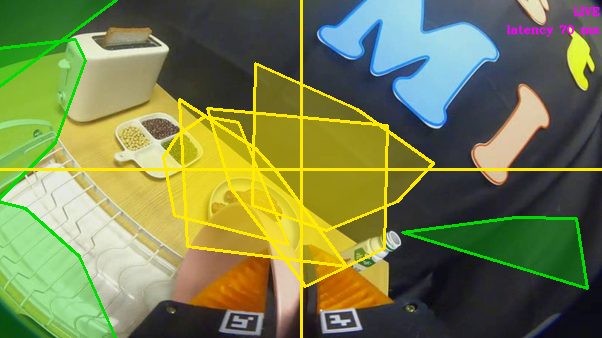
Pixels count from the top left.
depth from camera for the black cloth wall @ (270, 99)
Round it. The camera is 56 centimeters from the black cloth wall @ (270, 99).
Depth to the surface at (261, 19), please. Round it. Its depth is about 46 centimeters.
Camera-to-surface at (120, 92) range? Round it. It's 38 centimeters away.
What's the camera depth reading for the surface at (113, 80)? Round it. Depth: 33 centimeters.
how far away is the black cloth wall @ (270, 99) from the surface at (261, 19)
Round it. ~24 centimeters
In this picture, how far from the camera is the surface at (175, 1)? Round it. Depth: 45 centimeters.
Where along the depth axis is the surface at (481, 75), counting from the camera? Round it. Roughly 41 centimeters from the viewpoint.
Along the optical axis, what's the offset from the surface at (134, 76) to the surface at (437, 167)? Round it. The surface at (437, 167) is farther by 15 centimeters.
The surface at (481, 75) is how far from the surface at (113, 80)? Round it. Roughly 80 centimeters in a straight line.
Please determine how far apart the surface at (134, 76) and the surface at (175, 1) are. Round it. Approximately 33 centimeters.
